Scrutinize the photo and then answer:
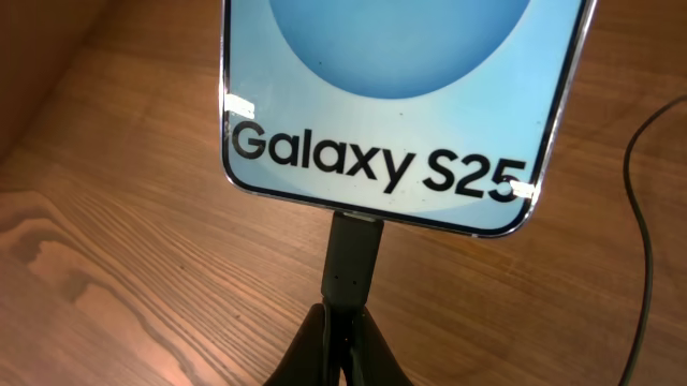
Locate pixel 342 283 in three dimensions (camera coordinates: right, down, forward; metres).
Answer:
(0.001, 0.022, 0.085)

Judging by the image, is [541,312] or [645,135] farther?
[645,135]

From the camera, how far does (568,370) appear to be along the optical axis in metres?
0.30

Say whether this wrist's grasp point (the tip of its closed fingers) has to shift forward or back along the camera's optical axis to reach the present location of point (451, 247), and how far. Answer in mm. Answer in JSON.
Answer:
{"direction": "forward", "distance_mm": 265}

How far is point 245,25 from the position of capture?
69 mm

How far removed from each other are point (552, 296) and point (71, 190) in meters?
0.68

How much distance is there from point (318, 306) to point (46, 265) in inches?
24.27

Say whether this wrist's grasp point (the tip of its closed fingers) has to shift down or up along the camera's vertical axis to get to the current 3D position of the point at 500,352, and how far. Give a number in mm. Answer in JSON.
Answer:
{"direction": "down", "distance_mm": 112}

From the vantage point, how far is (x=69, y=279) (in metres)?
0.50

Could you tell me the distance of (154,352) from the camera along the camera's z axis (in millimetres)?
420

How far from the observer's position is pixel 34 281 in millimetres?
514

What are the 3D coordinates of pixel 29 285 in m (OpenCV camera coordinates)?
(-0.462, 0.140, 0.514)

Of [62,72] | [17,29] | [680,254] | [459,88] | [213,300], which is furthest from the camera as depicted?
[62,72]

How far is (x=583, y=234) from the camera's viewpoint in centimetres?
33.0

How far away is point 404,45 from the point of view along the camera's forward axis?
0.211 feet

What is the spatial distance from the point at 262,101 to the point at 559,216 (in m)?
0.36

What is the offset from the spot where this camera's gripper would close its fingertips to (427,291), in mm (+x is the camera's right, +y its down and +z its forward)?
(89, 66, 258)

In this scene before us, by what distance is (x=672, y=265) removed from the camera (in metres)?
0.30

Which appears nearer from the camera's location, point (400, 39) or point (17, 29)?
point (400, 39)

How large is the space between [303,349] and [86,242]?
1.894ft

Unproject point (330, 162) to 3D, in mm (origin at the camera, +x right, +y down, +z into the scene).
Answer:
(-2, -6, 71)

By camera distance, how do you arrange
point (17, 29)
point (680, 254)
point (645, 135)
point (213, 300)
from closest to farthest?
point (680, 254), point (645, 135), point (213, 300), point (17, 29)

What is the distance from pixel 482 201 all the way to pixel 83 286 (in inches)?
23.09

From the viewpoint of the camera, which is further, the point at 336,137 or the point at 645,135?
the point at 645,135

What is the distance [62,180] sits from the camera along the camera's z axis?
1.873 ft

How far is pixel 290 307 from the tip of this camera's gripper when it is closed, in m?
0.31

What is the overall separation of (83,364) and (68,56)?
0.58 metres
